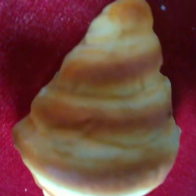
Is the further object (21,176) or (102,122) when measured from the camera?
(21,176)

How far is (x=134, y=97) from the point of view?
106mm

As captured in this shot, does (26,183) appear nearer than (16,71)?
No

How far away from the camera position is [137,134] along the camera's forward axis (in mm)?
107

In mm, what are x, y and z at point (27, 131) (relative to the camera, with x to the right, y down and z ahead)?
(-32, 16, 114)

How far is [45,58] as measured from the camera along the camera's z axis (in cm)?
12.9

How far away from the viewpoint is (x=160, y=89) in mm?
115

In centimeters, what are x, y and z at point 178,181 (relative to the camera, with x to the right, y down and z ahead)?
(5.9, 6.1, 18.6)

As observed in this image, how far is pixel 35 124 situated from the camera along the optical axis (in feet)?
0.369

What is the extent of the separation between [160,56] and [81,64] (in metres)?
0.036

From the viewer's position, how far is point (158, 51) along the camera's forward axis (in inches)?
4.35

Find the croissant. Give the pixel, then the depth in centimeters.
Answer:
(103, 114), 10.3 centimeters

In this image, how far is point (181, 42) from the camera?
0.130m

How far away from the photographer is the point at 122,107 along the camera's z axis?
10.4 cm

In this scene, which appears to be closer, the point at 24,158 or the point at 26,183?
the point at 24,158

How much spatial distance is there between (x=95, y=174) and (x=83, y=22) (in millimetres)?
71

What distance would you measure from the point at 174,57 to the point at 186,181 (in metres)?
0.101
